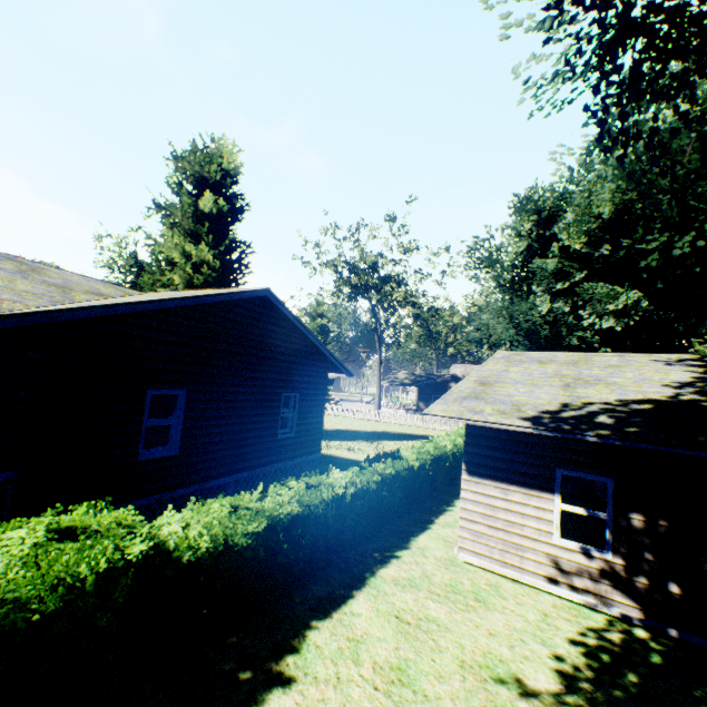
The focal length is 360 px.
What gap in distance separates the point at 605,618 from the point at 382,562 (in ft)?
14.7

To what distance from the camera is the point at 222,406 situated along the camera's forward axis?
10111 millimetres

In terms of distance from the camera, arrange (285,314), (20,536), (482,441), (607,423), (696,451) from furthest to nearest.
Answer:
(285,314) > (482,441) > (607,423) > (696,451) > (20,536)

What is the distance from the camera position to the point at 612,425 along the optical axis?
22.2ft

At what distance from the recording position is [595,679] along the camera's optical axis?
539 centimetres

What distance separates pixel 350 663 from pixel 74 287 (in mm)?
10541

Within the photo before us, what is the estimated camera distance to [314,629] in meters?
5.94

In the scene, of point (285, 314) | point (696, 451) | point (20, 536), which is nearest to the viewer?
point (20, 536)

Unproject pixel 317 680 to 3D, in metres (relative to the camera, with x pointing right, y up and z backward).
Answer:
(-0.50, -4.54, -4.93)

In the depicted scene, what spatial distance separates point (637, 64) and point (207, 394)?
38.2 ft

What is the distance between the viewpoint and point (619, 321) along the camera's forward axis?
53.9 feet

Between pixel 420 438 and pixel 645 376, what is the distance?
880 inches

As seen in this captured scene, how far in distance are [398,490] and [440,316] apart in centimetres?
6044

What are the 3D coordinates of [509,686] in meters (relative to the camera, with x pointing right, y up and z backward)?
(2.24, -4.80, -5.13)

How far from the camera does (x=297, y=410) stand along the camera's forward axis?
1348 cm

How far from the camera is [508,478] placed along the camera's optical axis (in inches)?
333

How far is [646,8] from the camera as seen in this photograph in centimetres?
631

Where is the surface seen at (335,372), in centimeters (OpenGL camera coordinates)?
(-81, -85, -1600)

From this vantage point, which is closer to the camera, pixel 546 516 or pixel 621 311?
pixel 546 516

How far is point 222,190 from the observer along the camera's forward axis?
23714 mm

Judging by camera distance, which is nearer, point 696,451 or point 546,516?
point 696,451

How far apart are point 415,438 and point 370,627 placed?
24832 millimetres

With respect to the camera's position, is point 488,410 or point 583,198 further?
point 583,198
